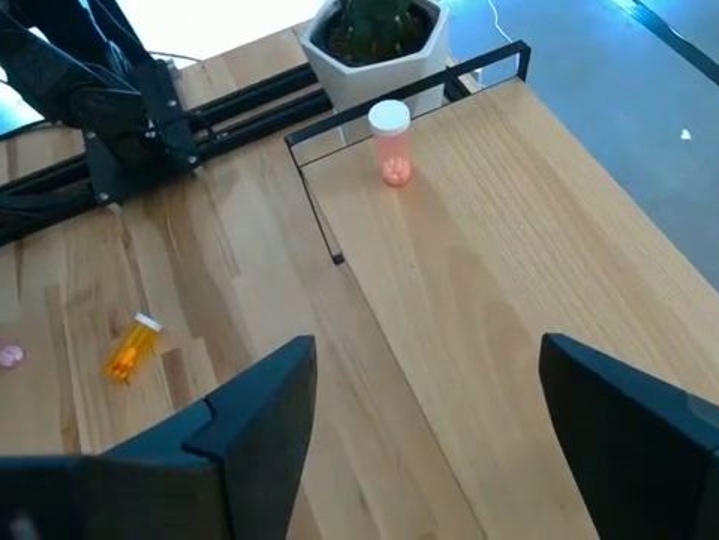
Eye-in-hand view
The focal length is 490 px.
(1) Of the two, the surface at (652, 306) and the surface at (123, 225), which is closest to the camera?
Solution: Measured from the camera, the closer of the surface at (652, 306) and the surface at (123, 225) is the surface at (652, 306).
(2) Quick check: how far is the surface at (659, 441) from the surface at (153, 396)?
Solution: Taking depth into account, the surface at (659, 441) and the surface at (153, 396) are 47.2 cm apart.
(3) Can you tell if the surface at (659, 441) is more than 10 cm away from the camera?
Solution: no
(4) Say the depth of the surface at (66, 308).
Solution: The camera is separated from the surface at (66, 308) by 52.5 cm.
